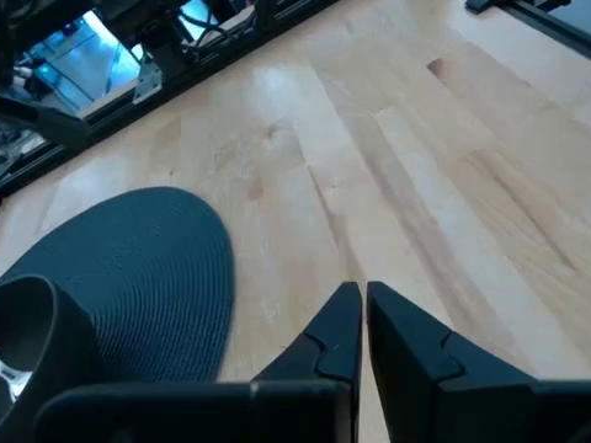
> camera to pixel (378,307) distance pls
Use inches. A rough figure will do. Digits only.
3
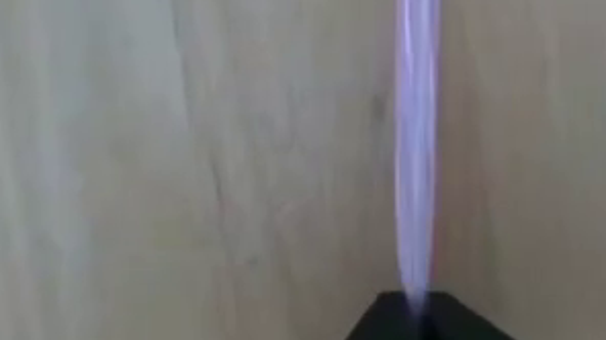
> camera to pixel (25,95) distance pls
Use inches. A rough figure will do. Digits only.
4
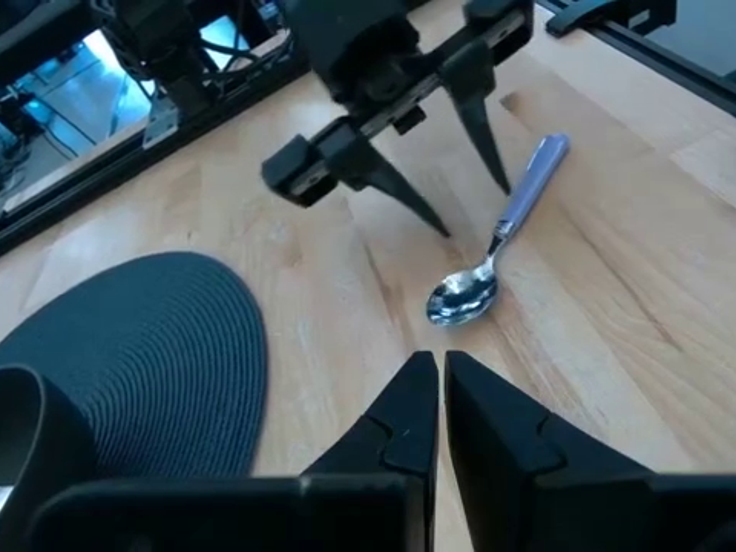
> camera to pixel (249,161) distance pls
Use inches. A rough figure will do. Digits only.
20
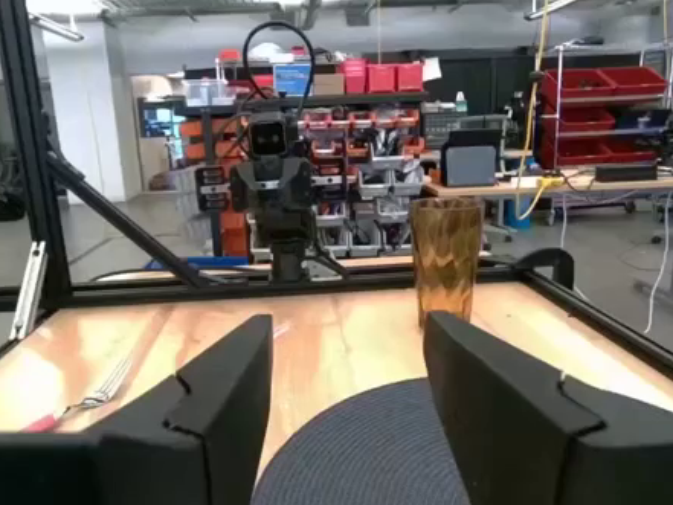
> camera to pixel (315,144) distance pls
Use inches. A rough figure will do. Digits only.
90
